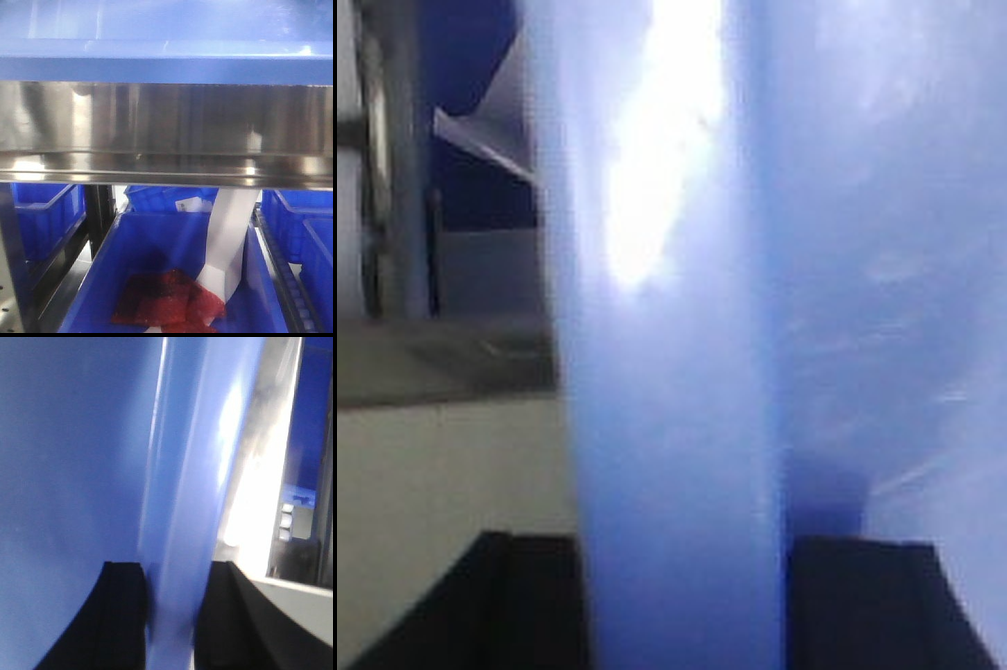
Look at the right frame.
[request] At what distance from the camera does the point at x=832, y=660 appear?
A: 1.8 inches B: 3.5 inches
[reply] B: 3.5 inches
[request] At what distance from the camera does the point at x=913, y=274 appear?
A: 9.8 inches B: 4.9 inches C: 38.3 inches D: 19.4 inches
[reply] B: 4.9 inches
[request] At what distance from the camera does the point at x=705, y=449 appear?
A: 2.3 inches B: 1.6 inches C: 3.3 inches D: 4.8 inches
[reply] C: 3.3 inches
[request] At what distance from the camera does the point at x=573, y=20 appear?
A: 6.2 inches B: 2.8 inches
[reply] B: 2.8 inches
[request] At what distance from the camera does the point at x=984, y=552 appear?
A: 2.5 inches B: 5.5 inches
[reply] B: 5.5 inches
